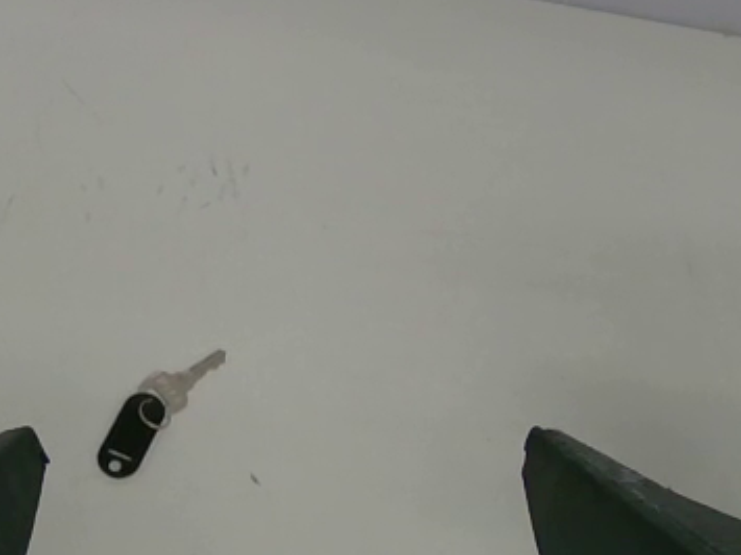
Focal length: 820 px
fingertip-to-black key @ (134, 432) distance: 27.8 centimeters
